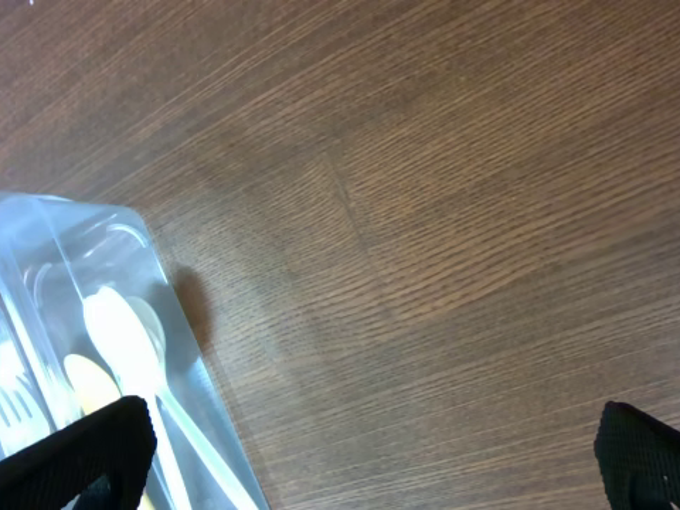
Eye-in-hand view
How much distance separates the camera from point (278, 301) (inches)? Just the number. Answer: 10
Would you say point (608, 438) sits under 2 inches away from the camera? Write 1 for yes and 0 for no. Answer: 0
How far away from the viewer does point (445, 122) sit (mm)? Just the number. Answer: 220
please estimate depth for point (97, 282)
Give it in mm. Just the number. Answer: 298
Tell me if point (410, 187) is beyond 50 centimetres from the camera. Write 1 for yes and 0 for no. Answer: 0
